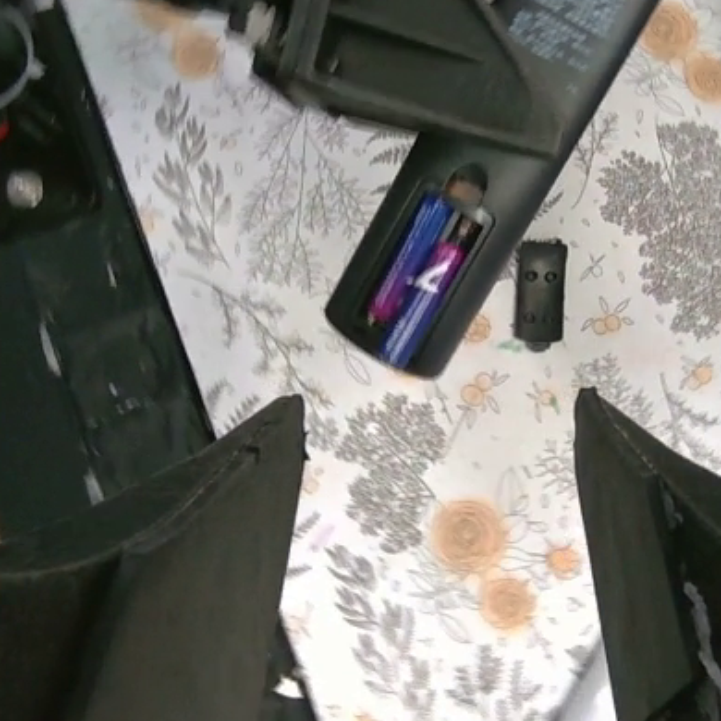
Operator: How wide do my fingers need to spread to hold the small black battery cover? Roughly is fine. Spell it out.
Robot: Twenty-seven millimetres.
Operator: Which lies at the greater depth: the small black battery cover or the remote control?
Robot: The small black battery cover.
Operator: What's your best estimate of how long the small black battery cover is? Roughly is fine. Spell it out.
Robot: Sixty-two millimetres.
